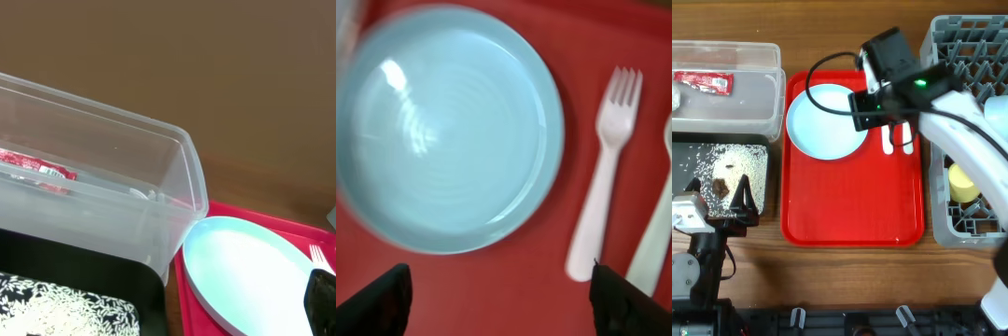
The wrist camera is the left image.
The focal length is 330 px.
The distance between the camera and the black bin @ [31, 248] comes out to 0.267 m.
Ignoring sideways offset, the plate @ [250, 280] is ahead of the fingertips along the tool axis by 0.202 m.
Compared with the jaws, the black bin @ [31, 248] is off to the left.
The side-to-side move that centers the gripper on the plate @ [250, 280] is 0.111 m to the right.
